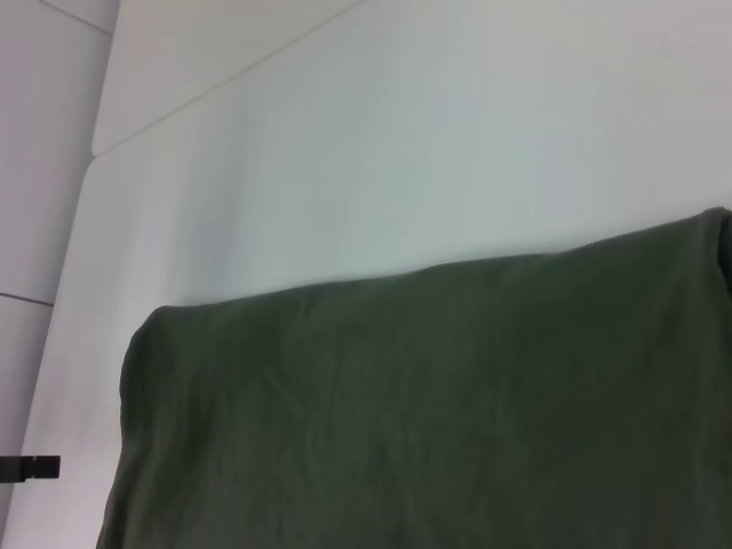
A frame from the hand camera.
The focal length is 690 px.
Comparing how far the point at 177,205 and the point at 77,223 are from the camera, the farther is the point at 77,223.
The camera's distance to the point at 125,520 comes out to 571mm.
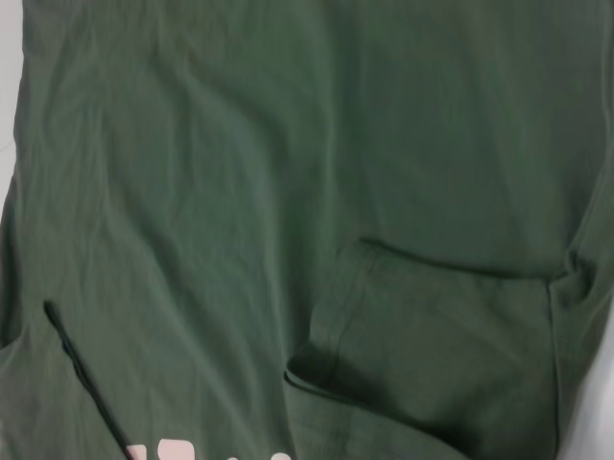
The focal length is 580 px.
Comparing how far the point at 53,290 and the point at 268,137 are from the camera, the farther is the point at 53,290.
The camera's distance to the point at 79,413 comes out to 391mm.
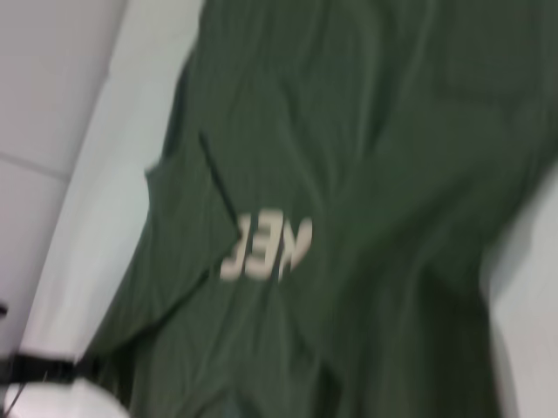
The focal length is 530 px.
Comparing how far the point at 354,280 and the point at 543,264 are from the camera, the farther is the point at 354,280.
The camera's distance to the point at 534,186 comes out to 269mm.
